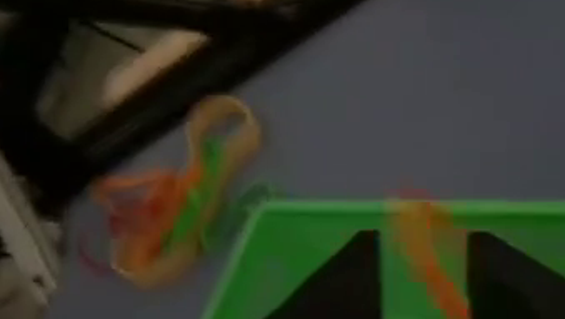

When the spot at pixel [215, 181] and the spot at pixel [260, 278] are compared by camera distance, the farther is the spot at pixel [215, 181].
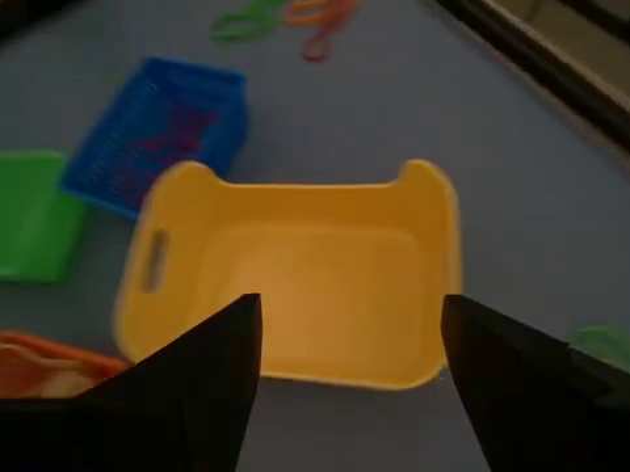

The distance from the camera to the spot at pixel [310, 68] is 43.3 centimeters.
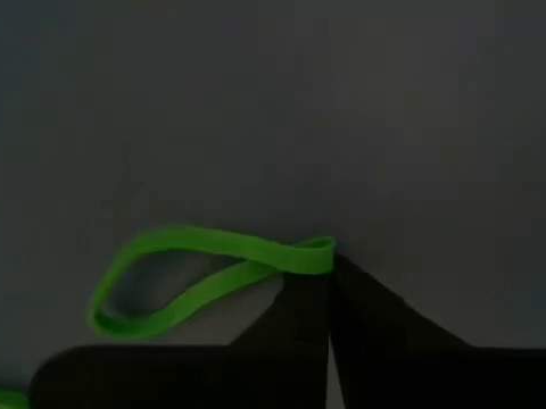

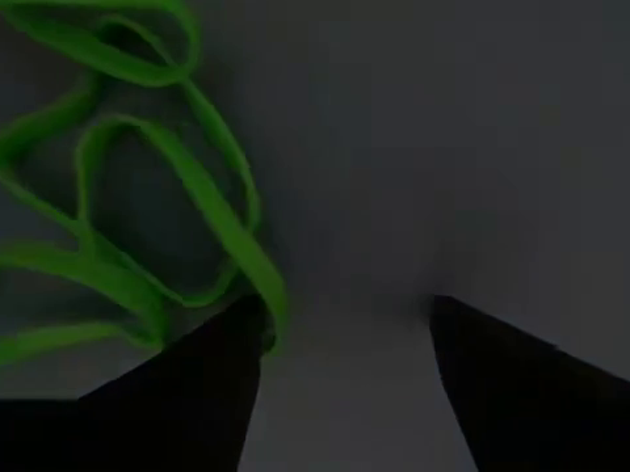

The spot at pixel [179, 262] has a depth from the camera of 10.9 centimeters.
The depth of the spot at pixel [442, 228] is 11.0 centimeters.
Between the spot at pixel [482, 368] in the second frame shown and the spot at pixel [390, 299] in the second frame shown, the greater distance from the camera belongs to the spot at pixel [390, 299] in the second frame shown.
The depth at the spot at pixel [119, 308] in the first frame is 36.1 centimeters.
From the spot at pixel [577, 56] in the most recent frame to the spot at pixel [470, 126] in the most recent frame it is 2.8 centimeters.
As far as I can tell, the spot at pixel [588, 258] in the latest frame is 11.4 centimeters from the camera.
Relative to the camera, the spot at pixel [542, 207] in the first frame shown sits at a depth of 15.1 centimeters.
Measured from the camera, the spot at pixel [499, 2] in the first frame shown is 30.8 centimeters away.
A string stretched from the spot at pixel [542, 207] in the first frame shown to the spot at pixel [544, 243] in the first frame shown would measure 1.3 centimeters.
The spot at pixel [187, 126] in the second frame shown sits 42.1 centimeters from the camera.
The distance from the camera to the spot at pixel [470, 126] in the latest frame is 10.2 centimeters.
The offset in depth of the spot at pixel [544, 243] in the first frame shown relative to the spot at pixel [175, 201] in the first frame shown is -21.0 centimeters.
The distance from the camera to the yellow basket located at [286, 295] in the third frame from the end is 33.4 centimeters.
